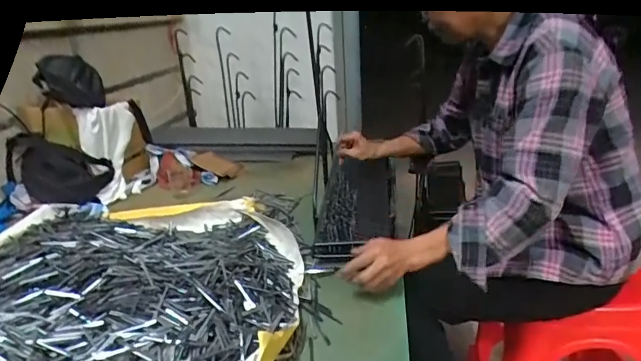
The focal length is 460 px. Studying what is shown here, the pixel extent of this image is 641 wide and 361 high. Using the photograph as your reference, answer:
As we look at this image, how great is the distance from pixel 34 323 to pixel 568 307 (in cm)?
94.9

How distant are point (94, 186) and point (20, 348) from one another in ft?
2.427

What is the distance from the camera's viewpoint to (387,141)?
1.218 metres

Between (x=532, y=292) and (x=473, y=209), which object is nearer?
(x=473, y=209)

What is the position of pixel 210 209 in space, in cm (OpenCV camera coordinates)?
(-26.3, 6.9, 108.3)

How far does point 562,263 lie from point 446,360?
351 millimetres

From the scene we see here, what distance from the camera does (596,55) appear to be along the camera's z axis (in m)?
0.781

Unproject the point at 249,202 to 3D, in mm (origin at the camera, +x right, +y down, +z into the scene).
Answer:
(-169, 51, 1082)

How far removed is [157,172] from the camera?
1.435 m

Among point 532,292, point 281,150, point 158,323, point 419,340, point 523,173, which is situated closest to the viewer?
point 158,323

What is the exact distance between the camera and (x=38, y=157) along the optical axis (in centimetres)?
128.6

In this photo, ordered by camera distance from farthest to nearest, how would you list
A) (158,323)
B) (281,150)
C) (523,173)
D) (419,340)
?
(281,150), (419,340), (523,173), (158,323)

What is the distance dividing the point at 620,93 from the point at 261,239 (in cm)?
73.8

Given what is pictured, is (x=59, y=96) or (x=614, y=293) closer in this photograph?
(x=614, y=293)

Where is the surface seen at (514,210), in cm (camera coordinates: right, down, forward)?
(31.2, 4.8, 73.3)

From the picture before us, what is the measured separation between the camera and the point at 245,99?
85.67 inches

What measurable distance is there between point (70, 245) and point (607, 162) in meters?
0.944

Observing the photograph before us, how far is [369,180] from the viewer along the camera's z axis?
1.157 meters

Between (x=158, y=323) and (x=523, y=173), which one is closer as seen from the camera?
(x=158, y=323)

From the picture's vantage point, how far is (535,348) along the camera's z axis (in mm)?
972

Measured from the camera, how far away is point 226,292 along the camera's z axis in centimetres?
72.1

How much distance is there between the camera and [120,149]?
4.357ft

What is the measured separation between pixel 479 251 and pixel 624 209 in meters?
0.320
